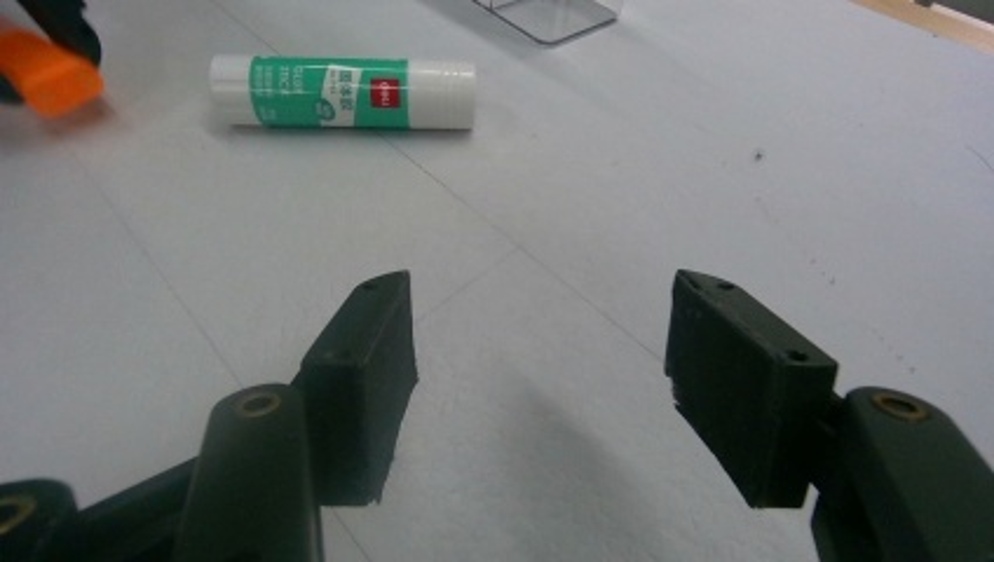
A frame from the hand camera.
1. If one sentence says the orange highlighter near (52, 76) is not left of centre and another says the orange highlighter near (52, 76) is not right of centre, which sentence is correct, the first or the second?
[A] the second
[B] the first
A
2. Suppose you trimmed away the left half of the picture. Would most of the orange highlighter near (52, 76) remain?
[A] no
[B] yes
A
